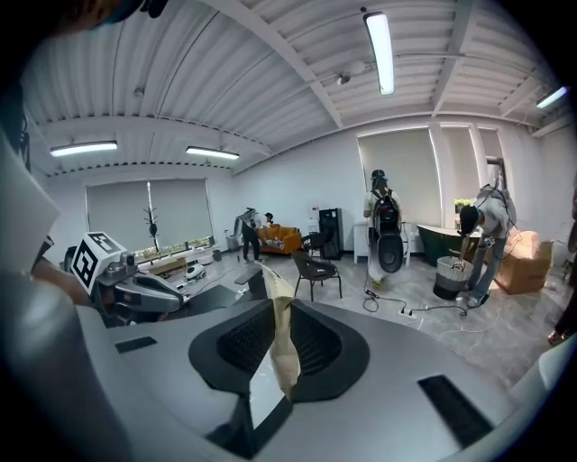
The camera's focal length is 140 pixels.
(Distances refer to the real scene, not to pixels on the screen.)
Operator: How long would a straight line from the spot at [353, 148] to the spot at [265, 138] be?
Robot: 1.97 m
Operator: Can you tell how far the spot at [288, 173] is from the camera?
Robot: 3.33 m
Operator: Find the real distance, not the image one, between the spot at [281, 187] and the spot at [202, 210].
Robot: 2.51 m
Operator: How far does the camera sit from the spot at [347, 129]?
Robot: 2.37 m
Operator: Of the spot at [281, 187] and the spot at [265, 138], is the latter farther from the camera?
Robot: no
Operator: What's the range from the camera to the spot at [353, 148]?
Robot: 2.41 m
